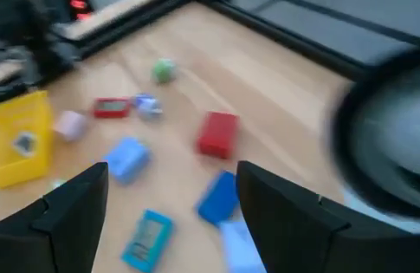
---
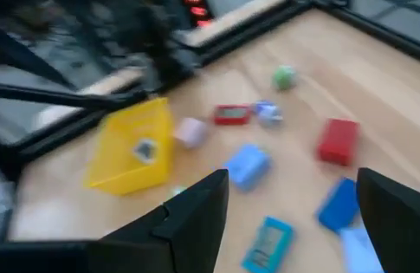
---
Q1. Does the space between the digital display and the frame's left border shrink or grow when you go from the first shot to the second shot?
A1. grow

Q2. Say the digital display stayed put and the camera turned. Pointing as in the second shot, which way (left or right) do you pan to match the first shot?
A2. right

